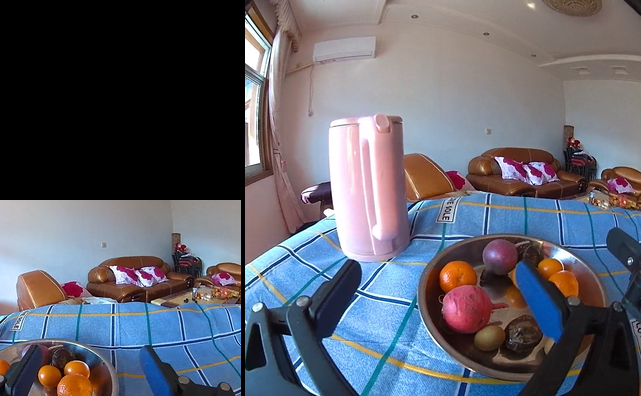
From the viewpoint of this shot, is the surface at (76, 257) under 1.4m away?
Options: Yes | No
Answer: No
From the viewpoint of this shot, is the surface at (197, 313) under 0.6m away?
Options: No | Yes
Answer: Yes
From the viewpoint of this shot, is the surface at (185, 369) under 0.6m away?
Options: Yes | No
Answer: Yes
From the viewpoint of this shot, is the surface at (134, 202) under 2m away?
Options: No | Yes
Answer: No
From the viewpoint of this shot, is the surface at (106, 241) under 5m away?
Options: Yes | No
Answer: Yes
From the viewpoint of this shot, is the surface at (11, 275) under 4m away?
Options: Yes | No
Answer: Yes
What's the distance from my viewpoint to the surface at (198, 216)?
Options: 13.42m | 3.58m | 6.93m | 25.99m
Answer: 3.58m
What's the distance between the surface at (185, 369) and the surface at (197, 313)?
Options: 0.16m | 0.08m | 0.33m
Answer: 0.16m
